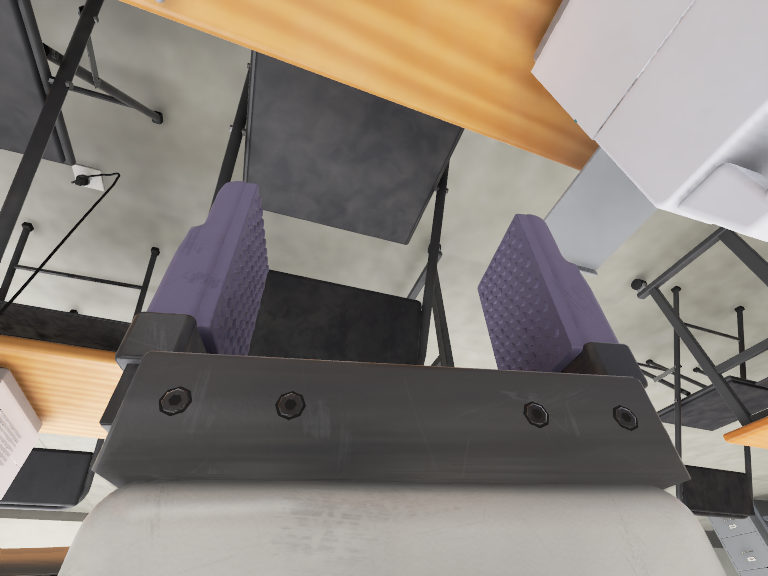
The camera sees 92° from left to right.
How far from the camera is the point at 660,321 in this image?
1.902 meters

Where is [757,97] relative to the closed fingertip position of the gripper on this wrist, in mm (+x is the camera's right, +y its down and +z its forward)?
(165, -68, 34)

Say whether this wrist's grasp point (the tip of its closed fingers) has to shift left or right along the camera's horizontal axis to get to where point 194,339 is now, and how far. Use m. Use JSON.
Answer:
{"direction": "left", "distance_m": 0.039}

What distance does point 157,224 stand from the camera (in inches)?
54.91

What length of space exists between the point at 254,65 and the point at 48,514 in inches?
228.24

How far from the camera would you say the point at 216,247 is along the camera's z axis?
9.0 centimetres

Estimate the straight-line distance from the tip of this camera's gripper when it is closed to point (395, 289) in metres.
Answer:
1.554

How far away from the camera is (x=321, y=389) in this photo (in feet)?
0.209

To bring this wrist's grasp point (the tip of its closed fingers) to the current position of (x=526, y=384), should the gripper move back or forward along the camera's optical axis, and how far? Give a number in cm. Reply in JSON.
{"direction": "back", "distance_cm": 6.0}

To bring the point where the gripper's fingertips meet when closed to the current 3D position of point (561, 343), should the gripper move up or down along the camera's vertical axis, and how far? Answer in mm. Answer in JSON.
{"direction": "down", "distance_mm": 30}

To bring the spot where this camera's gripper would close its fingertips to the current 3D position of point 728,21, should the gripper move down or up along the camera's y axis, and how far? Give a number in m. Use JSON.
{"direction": "up", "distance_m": 0.116}

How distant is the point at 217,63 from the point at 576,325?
1.219m

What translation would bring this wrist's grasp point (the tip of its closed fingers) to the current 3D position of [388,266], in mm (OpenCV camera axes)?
(19, -75, 1448)

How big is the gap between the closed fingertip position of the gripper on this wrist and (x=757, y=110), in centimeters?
17.9

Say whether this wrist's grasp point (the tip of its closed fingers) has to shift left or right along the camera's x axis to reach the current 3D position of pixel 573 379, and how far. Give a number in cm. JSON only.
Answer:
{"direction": "right", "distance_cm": 3.7}

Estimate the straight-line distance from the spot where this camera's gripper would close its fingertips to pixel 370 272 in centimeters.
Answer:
147.3

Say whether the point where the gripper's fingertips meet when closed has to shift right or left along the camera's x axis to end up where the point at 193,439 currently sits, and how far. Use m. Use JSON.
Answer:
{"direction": "left", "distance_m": 0.028}

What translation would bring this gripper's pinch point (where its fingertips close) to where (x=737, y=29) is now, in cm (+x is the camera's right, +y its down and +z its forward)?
(17.0, -10.8, 4.8)

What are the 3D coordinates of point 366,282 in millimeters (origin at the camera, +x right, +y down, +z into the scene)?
(-77, -24, 1646)

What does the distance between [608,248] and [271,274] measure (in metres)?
0.539
